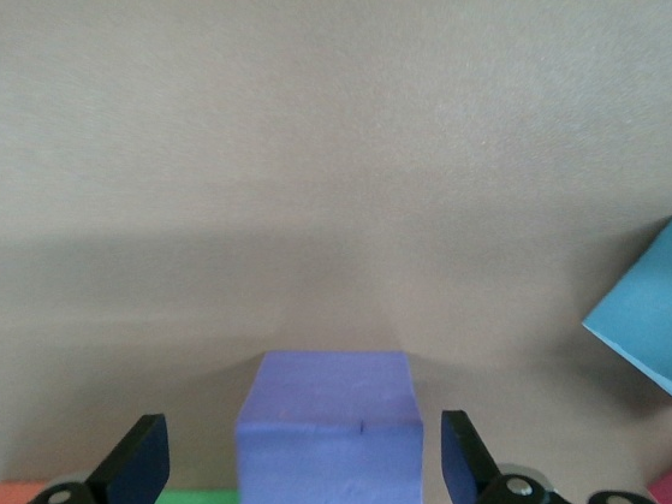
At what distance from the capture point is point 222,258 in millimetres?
193

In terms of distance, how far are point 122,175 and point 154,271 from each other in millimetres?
41

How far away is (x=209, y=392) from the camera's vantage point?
203 millimetres

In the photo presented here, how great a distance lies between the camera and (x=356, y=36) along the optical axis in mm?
178

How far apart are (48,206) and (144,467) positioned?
12.0 cm

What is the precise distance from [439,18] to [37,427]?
244 millimetres

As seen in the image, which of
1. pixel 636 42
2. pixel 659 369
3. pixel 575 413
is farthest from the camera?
pixel 575 413

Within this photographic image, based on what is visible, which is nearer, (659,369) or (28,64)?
(659,369)

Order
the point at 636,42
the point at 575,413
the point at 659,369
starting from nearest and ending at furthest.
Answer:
the point at 659,369
the point at 636,42
the point at 575,413

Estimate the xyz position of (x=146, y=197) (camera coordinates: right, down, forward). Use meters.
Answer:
(-0.078, -0.022, 0.190)

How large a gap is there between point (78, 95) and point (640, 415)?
0.270 meters

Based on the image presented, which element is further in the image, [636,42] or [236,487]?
[236,487]

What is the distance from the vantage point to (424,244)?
0.190 metres

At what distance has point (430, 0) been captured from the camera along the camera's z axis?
175 mm

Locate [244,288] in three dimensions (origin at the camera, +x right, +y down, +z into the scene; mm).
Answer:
(-38, 15, 195)

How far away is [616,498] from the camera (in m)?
0.097

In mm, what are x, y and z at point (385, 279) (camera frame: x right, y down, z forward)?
(20, 11, 193)

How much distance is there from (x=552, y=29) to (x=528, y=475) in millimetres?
157

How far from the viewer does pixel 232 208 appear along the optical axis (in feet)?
0.622

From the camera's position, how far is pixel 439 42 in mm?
177

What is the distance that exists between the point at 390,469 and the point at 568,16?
17.4 centimetres

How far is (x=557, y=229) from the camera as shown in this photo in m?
0.188

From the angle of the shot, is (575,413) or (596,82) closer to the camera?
(596,82)
